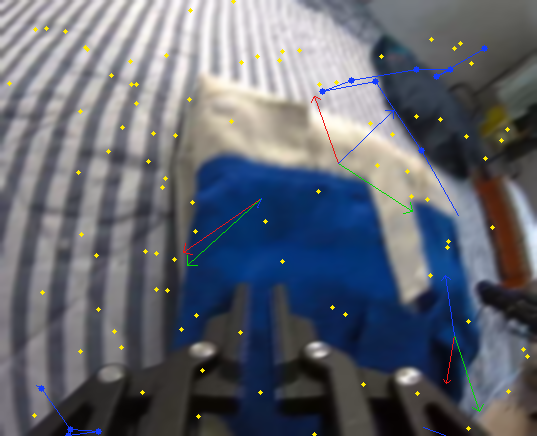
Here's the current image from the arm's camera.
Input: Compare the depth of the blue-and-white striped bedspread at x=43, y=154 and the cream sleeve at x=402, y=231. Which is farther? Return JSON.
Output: {"result": "cream sleeve"}
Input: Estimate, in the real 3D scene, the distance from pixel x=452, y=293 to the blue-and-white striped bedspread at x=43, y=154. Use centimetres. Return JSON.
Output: {"result_cm": 33.7}
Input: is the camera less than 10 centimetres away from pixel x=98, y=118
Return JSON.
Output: {"result": false}
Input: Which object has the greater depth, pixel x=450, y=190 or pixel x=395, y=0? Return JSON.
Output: {"result": "pixel x=395, y=0"}
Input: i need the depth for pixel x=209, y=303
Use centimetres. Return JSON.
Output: {"result_cm": 12.1}
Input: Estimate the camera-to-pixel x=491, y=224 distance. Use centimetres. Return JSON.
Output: {"result_cm": 148.5}
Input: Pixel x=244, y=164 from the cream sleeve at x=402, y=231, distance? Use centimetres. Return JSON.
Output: {"result_cm": 13.5}
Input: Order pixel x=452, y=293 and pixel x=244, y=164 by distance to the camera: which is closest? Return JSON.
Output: {"result": "pixel x=244, y=164"}
